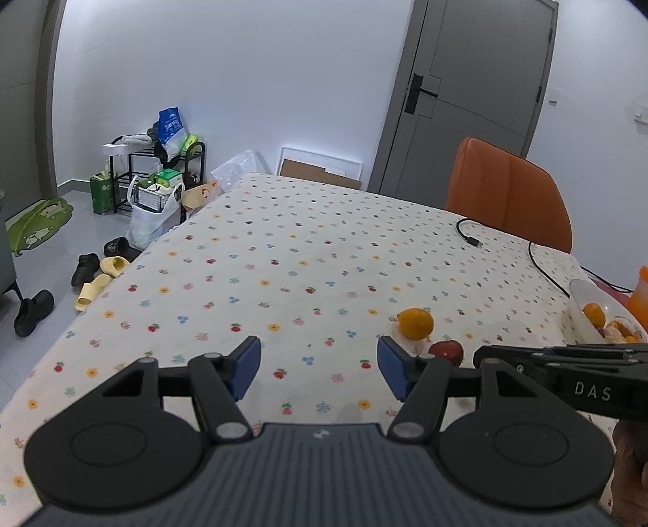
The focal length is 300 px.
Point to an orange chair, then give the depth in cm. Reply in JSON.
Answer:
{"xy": [510, 190], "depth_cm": 64.8}

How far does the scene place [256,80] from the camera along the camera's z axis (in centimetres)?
139.9

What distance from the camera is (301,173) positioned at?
5.278ft

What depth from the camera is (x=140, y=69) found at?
4.402ft

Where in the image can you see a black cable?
(474, 242)

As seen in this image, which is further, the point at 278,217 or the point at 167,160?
the point at 167,160

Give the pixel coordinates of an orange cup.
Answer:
[640, 292]

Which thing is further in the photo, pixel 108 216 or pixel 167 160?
pixel 108 216

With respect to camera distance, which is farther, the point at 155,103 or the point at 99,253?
the point at 155,103

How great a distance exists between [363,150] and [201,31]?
4.019 feet

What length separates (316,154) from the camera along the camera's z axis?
1.591m

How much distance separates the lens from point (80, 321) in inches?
6.19

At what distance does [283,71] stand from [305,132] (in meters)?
0.379

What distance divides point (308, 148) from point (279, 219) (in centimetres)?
139.8

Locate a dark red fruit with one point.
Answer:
(446, 351)

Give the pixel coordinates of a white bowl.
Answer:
(582, 320)

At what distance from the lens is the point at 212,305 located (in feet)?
0.676

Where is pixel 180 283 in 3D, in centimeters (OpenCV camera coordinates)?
(-11.1, 0.9, 21.7)

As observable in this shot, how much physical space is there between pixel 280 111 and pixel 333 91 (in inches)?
12.39

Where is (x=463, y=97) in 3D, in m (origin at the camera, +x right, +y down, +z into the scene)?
(0.770, -0.952, 1.320)

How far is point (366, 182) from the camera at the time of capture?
1658 millimetres

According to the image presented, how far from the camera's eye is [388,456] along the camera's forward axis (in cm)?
5.0
